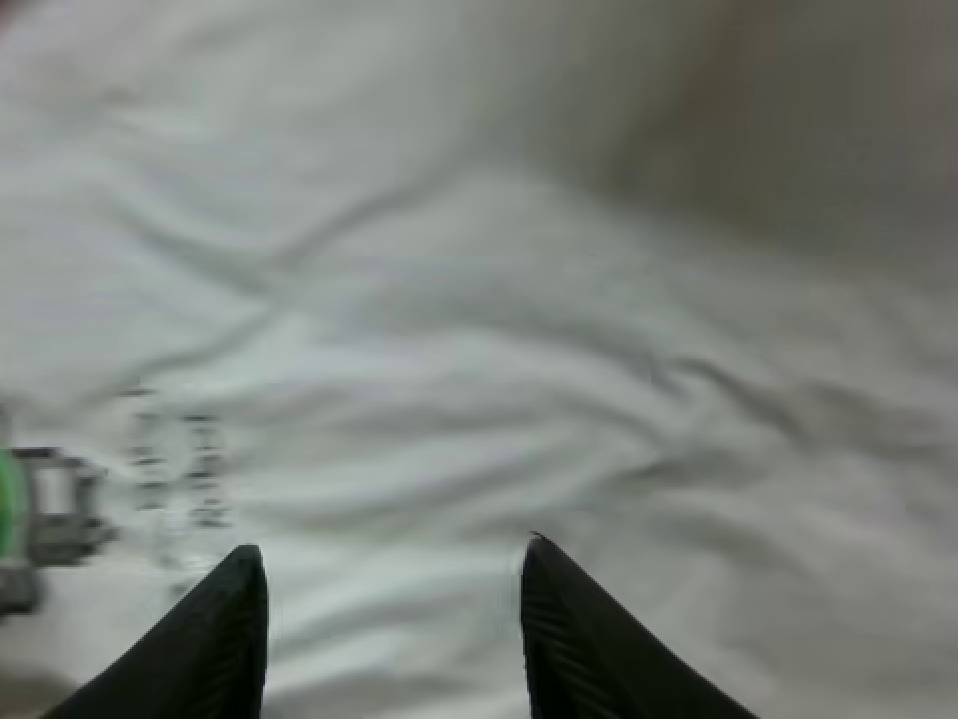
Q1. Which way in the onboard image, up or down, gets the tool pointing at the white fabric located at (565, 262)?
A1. up

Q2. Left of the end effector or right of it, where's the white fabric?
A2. right

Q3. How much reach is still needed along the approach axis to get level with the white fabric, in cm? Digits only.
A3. 13.5

